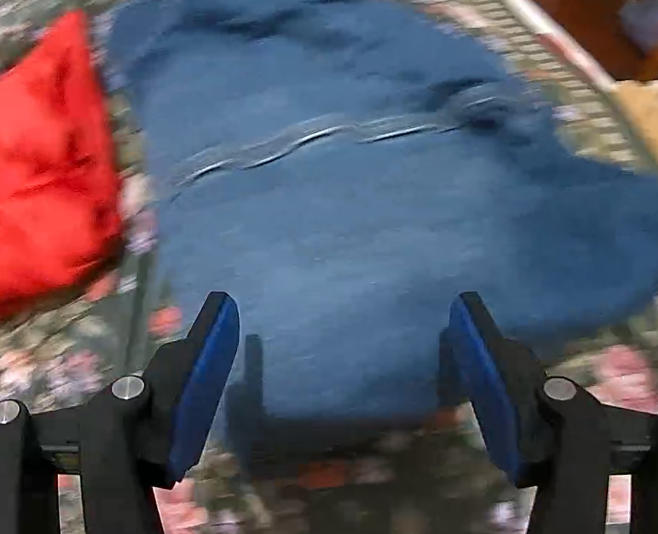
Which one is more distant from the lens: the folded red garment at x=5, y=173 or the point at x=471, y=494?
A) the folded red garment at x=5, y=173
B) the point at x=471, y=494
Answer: A
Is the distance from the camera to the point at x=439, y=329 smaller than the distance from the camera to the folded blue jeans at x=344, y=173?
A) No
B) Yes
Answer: B
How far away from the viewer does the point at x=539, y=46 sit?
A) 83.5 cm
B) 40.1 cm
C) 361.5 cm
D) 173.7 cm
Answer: B
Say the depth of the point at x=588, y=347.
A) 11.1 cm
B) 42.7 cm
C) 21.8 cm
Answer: C
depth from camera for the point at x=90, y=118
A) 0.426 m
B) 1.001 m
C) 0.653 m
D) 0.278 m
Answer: D
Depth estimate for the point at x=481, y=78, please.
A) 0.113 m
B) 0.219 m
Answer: B
